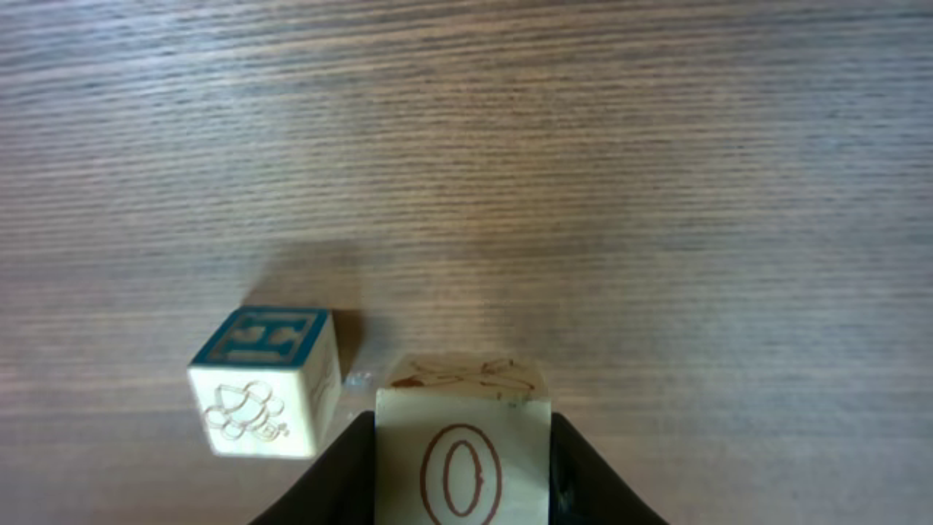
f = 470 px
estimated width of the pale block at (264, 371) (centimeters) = 4.0
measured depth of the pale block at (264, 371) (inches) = 4.6
